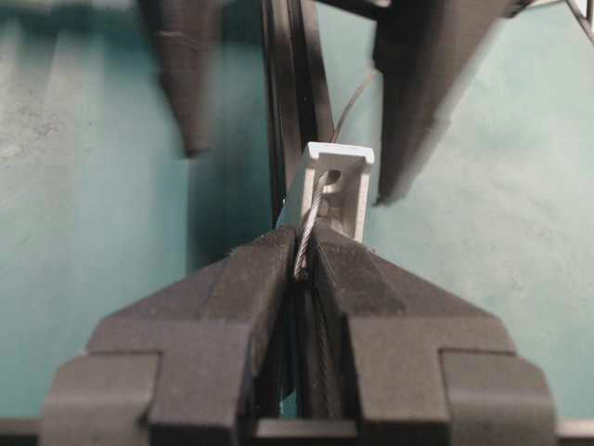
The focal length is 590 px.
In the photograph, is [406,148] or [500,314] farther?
[500,314]

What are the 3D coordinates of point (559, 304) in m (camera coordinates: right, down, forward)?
(0.105, 0.033, 0.228)

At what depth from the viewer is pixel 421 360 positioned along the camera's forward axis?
80 mm

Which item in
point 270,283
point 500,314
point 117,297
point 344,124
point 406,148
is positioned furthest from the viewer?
point 344,124

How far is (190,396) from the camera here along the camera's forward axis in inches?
2.91

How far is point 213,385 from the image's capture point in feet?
0.25

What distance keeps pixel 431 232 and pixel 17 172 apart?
6.16 inches

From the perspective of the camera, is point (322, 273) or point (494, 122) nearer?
point (322, 273)

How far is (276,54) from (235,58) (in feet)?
0.16

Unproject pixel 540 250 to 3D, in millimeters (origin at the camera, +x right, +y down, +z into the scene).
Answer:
(104, 13, 242)

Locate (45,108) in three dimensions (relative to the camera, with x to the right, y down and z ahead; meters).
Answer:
(-0.093, -0.043, 0.228)

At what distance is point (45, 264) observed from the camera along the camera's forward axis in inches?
7.51

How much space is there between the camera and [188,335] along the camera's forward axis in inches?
3.46

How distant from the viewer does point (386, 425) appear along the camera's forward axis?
71 millimetres

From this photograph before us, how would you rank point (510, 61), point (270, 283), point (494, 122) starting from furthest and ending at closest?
1. point (510, 61)
2. point (494, 122)
3. point (270, 283)

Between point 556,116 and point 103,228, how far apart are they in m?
0.23

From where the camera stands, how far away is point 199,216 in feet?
0.70

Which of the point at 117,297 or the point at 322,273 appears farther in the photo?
the point at 117,297

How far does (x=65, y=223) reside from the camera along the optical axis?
20.1 cm

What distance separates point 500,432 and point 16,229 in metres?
0.17

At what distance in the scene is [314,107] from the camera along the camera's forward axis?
21.0 cm

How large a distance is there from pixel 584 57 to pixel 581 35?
2.2 centimetres

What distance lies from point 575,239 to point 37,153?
219 millimetres
